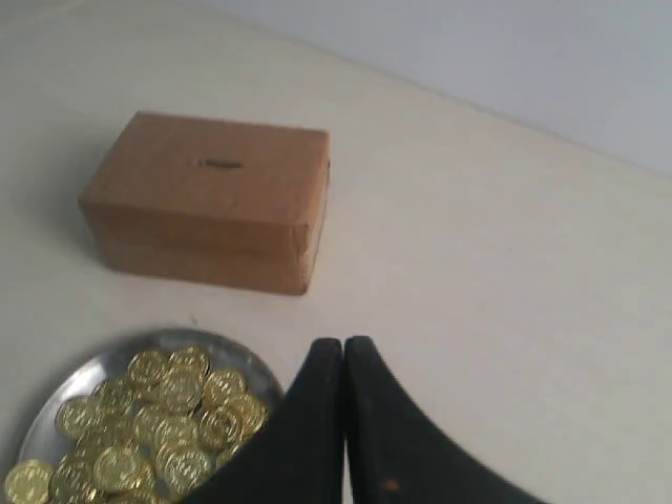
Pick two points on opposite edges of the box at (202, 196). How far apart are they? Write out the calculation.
Actual span ≈ 15.6 cm
Endpoints: (193, 280), (212, 119)
Span in the image = √((212 - 193)² + (280 - 119)²) = 162 px
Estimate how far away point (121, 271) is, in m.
0.50
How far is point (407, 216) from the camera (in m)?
0.57
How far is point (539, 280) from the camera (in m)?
0.51
